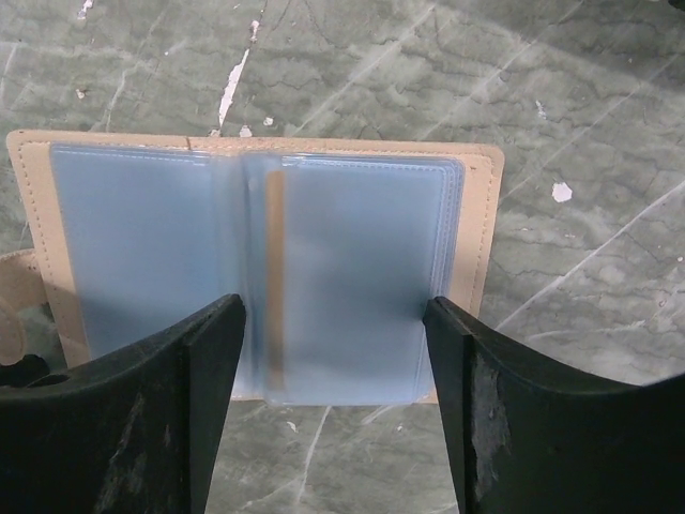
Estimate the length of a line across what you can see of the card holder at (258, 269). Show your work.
True size ≈ 16.2 cm
Edges: (39, 263), (485, 278)
Apparent size = √((485 - 39)² + (278 - 263)²) = 446 px
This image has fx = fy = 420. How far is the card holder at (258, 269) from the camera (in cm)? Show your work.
Depth = focal length × true size / apparent size = 420 × 16.2 / 446 = 15.3 cm
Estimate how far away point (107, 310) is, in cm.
15.4
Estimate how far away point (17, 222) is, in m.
0.149
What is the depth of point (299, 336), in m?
0.160
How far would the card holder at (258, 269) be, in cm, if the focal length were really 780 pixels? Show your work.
Depth = focal length × true size / apparent size = 780 × 16.2 / 446 = 28.3 cm
